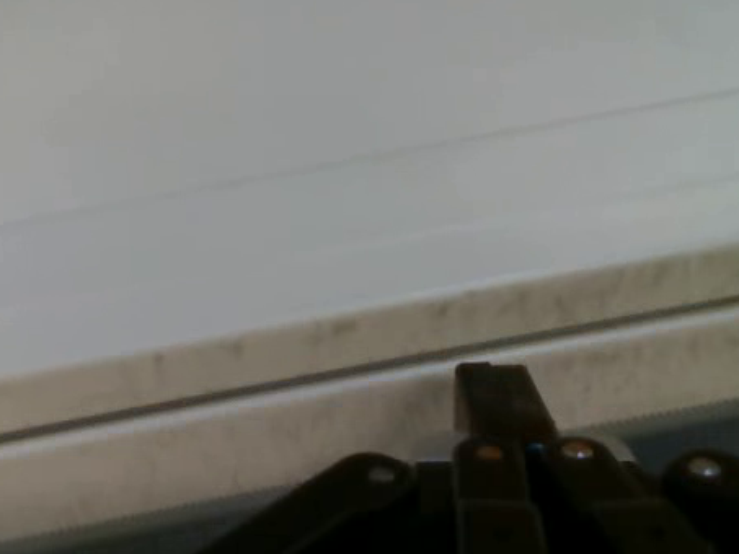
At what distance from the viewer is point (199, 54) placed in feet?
1.004

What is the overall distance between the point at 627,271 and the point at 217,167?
10.7 centimetres

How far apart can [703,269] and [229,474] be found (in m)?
0.115

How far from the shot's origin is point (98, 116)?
11.12 inches

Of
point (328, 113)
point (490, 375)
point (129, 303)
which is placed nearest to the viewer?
point (490, 375)

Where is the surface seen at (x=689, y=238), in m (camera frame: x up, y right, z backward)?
(0.009, 0.070, -0.222)

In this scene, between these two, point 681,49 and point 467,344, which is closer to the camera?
point 467,344

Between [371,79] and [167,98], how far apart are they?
6.0cm

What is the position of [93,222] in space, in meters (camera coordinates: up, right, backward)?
(0.014, -0.069, -0.243)

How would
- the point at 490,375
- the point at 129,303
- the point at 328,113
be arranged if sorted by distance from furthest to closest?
1. the point at 328,113
2. the point at 129,303
3. the point at 490,375

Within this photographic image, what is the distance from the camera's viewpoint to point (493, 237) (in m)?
0.227

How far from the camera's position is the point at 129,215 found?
0.244 m

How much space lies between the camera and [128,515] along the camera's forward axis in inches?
8.88

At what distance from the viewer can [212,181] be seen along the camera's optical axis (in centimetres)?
25.3

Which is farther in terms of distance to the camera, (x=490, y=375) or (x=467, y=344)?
(x=467, y=344)

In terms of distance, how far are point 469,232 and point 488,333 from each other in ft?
0.081

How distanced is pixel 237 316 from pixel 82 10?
0.581ft

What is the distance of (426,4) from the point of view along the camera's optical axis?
32.0cm

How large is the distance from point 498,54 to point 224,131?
84 millimetres

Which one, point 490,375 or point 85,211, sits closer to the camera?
point 490,375

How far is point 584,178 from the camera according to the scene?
0.241 metres

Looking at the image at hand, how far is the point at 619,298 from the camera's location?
22.2 cm

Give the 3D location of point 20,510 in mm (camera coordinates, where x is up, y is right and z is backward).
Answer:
(-52, -78, -219)
